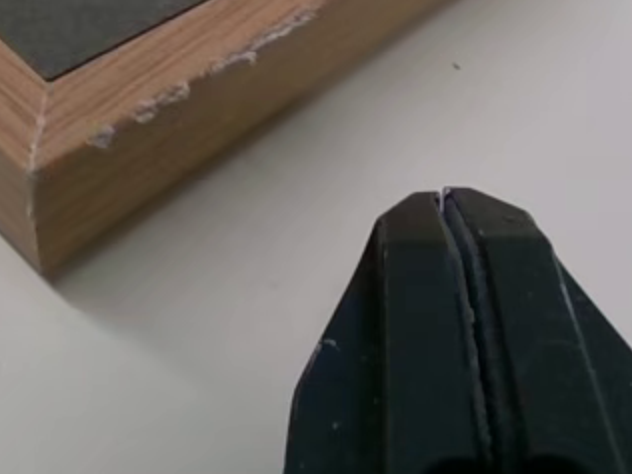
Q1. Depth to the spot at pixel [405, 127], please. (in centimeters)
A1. I'd estimate 15.6 centimeters.

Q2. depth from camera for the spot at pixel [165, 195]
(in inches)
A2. Roughly 5.3 inches from the viewpoint.

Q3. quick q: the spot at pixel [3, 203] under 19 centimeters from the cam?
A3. Yep

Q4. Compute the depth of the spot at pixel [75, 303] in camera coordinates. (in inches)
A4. The depth is 4.8 inches.

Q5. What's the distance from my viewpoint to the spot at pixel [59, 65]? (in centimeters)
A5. Depth: 10.1 centimeters.

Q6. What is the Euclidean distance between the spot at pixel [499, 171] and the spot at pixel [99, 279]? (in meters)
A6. My estimate is 0.079 meters.

